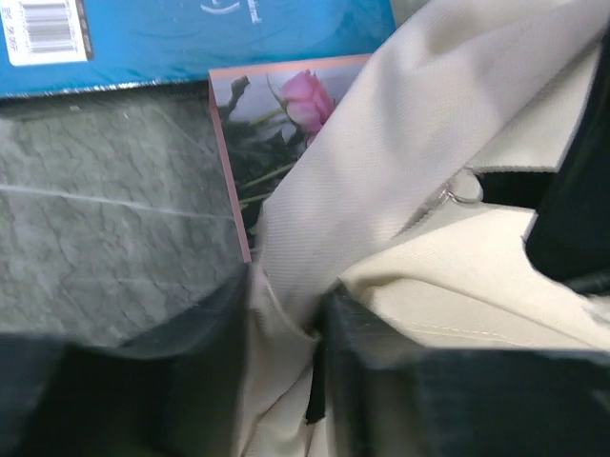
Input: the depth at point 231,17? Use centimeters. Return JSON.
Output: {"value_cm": 19.6}
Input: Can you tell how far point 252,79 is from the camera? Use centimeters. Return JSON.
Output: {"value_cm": 17.8}
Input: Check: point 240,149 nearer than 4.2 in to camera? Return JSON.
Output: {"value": false}
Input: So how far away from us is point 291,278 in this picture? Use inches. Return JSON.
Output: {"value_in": 4.9}
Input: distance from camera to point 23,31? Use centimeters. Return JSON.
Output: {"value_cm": 17.1}
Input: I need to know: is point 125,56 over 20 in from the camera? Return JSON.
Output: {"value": false}
